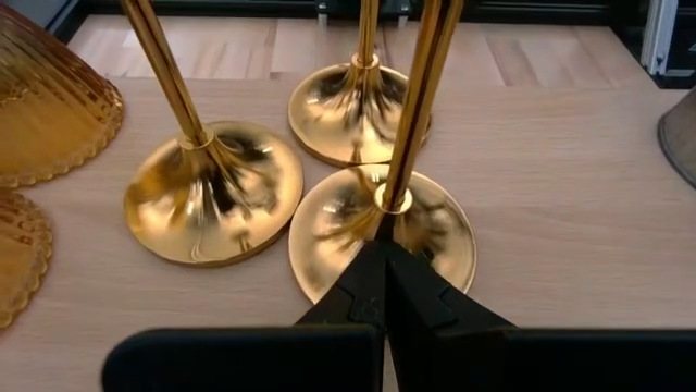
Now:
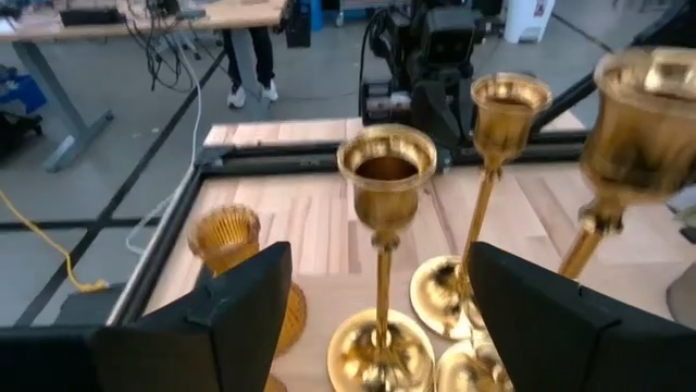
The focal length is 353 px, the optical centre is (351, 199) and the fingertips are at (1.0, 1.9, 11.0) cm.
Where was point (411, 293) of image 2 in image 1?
[289, 112]
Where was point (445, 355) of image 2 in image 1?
[323, 181]
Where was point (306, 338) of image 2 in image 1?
[110, 157]
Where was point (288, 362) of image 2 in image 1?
[69, 185]
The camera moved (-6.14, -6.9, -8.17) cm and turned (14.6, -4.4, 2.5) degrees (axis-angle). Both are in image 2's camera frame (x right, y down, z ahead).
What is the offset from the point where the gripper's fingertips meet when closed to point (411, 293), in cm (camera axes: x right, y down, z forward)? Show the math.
Same point in image 1: (289, 112)
Lens distortion: small
With the camera's turn undone = (289, 112) rotated by (-14.6, 4.4, -2.5) degrees = (316, 206)
Shift in x = 316 − 411 = -95 px
Pixels from centre = 316 − 351 = -35 px
Depth = (focal length × move right − pixels from centre × move ahead) ÷ shift = (353 × (-6.14) − (-35) × (-8.17)) ÷ (-95) = (-2167.42 − 285.95) ÷ (-95) = -2453.37 ÷ (-95) = 25.8 cm
Right of the camera = (x − centre x) × depth ÷ focal length = (411 − 351) × 25.8 ÷ 353 = 4.4 cm
Down from the camera = (y − centre y) × depth ÷ focal length = (293 − 199) × 25.8 ÷ 353 = 6.9 cm
From the fingertips = (right, down, depth) − fingertips = (4.4, 6.9, 25.8) − (1.0, 1.9, 11.0) = (3.4, 5.0, 14.8) cm
Between the fingers? no
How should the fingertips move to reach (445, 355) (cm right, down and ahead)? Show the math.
Same point in image 1: (323, 181)
Lens distortion: small
With the camera's turn undone = (323, 181) rotated by (-14.6, 4.4, -2.5) degrees = (351, 273)
Shift in x = 351 − 445 = -94 px
Pixels from centre = 351 − 351 = 0 px
Depth = (focal length × move right − pixels from centre × move ahead) ÷ shift = (353 × (-6.14) − 0 × (-8.17)) ÷ (-94) = (-2167.42 − 0) ÷ (-94) = -2167.42 ÷ (-94) = 23.1 cm
Right of the camera = (x − centre x) × depth ÷ focal length = (445 − 351) × 23.1 ÷ 353 = 6.2 cm
Down from the camera = (y − centre y) × depth ÷ focal length = (355 − 199) × 23.1 ÷ 353 = 10.2 cm
From the fingertips = (right, down, depth) − fingertips = (6.2, 10.2, 23.1) − (1.0, 1.9, 11.0) = (5.2, 8.3, 12.1) cm
Between the fingers? no
